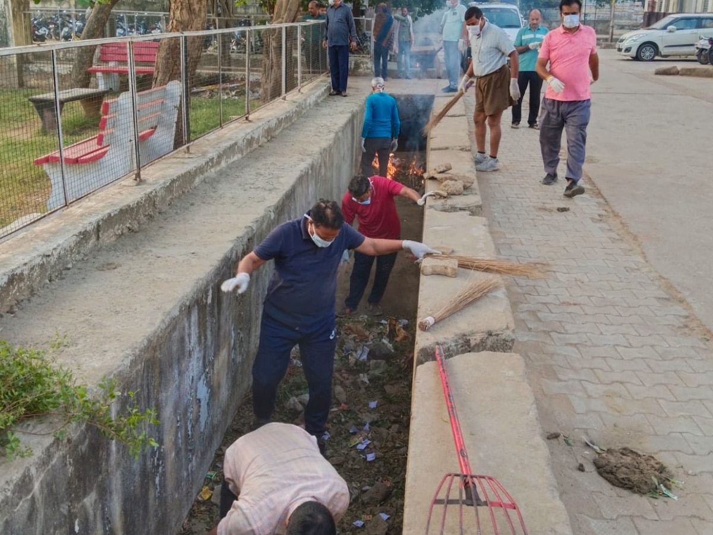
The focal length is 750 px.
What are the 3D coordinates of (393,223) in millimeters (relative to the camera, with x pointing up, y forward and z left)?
(448, 7664, -375)

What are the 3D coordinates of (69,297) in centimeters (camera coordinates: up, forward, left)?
(-18, 440, 169)

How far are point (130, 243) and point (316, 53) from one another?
893cm

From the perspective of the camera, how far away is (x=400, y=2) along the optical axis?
20594mm

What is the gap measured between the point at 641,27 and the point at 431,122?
36101 mm

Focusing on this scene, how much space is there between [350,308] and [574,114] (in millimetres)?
3250

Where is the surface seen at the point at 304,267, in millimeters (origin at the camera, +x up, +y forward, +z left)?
(-2, 4906, 341)

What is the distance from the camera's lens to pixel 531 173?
33.7ft

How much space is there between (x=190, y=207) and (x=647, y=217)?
5.09m

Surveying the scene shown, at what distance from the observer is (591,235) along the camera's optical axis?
25.8ft

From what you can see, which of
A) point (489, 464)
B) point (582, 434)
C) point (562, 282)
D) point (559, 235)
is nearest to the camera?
point (489, 464)

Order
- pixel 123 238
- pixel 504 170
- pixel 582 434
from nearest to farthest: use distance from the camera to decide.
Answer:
pixel 582 434 → pixel 123 238 → pixel 504 170

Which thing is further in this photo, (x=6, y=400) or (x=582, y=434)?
(x=582, y=434)

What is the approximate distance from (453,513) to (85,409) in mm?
1654

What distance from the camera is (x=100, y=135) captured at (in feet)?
19.4

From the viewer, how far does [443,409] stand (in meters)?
4.09

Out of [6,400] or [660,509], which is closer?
[6,400]

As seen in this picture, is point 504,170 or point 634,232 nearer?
point 634,232

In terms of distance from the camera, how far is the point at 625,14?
49656 millimetres

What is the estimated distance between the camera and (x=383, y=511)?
4918 millimetres

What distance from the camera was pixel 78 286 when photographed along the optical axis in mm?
4570

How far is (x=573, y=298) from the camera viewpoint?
6332 mm

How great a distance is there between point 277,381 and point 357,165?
865cm
